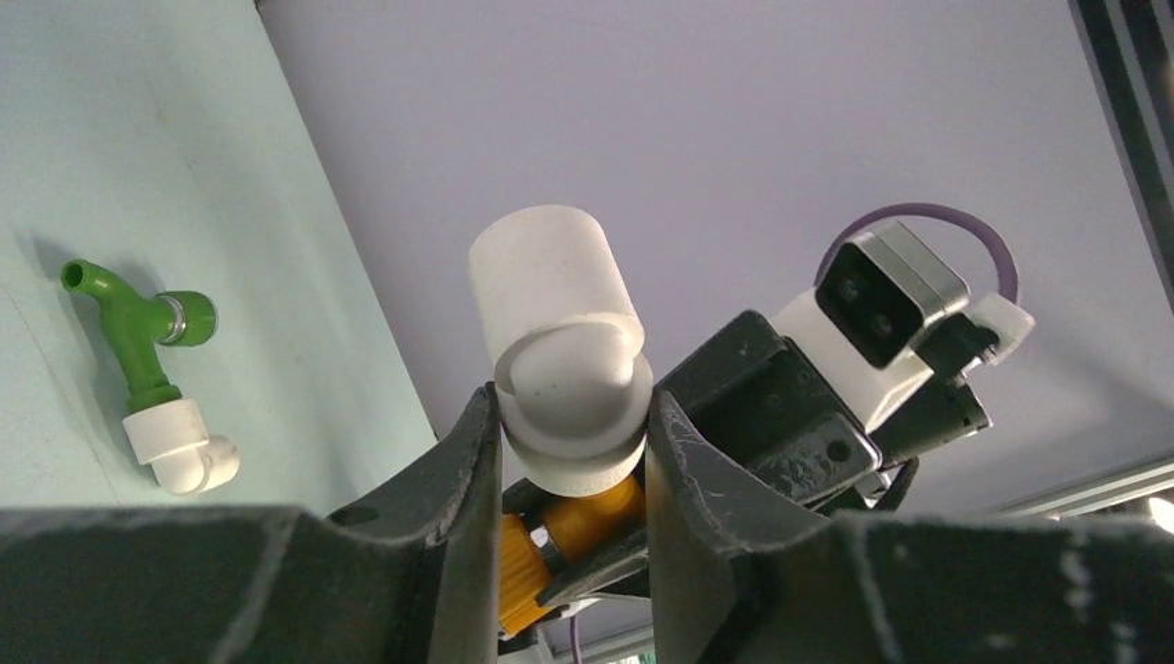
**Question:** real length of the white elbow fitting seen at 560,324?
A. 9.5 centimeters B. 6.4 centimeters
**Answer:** B

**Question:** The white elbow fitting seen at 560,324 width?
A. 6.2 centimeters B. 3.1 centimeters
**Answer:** B

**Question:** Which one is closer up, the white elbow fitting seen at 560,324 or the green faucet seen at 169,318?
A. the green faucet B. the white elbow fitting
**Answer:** B

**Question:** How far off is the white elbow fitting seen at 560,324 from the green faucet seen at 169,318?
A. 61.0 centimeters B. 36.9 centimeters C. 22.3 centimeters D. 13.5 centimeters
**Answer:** B

